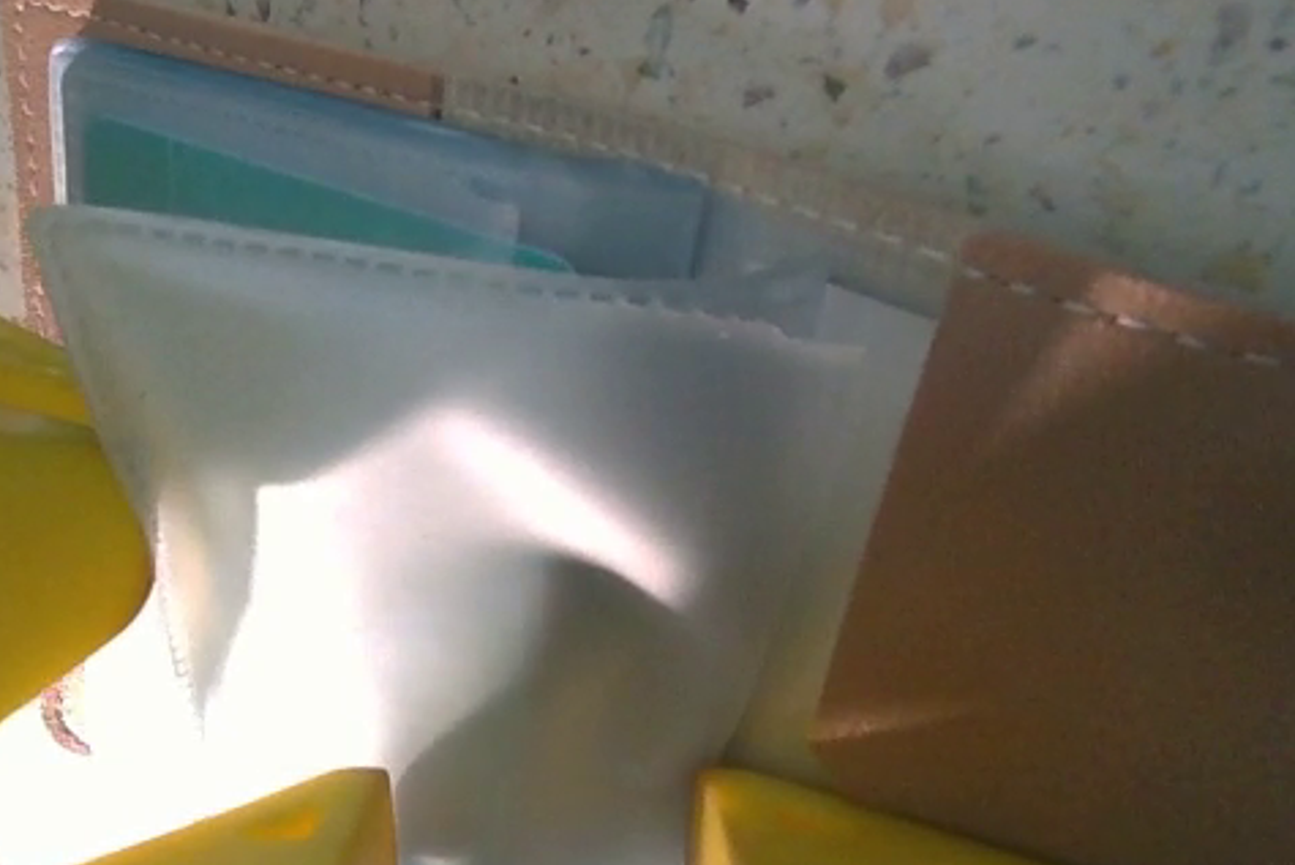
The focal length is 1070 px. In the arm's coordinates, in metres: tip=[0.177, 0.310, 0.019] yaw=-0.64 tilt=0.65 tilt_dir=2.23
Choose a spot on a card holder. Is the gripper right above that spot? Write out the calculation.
Card holder: pixel (1121, 582)
Where the gripper would land: (543, 819)
Error right in the image ~ 0.040 m
Error up in the image ~ 0.031 m
Image right, in the arm's axes = (cos(yaw), sin(yaw)) = (cos(-0.64), sin(-0.64)) = (0.802, -0.597)
Image up, in the arm's axes = (-sin(yaw), cos(yaw)) = (0.597, 0.802)
Move = error right * image right + error up * image up = 0.040 * (0.802, -0.597) + 0.031 * (0.597, 0.802) = (0.051, 0.001) m
Goal = tip + move = (0.177, 0.310) + (0.051, 0.001) = (0.228, 0.311) m
Distance to move = sqrt(0.051**2 + 0.001**2) = 0.051 m
Lined up (within 0.02 m)? 0.051 >= 0.02, so no
